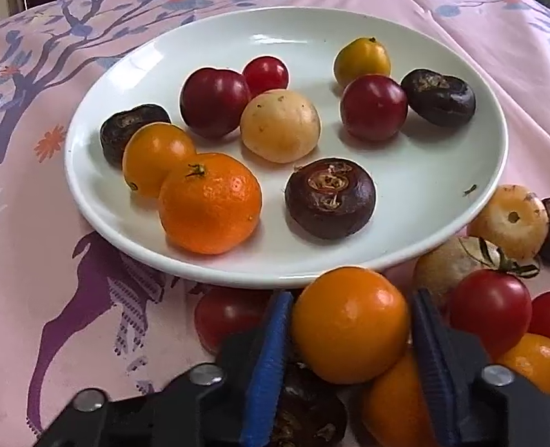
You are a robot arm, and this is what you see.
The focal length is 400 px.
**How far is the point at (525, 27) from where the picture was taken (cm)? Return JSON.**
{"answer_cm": 32.2}

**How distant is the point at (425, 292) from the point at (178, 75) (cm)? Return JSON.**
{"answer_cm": 23.7}

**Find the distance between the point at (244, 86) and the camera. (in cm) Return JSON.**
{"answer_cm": 21.2}

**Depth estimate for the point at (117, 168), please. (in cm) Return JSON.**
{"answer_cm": 21.5}

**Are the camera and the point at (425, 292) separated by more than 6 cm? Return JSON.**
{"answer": true}

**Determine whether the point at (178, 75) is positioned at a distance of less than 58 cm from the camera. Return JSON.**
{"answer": true}

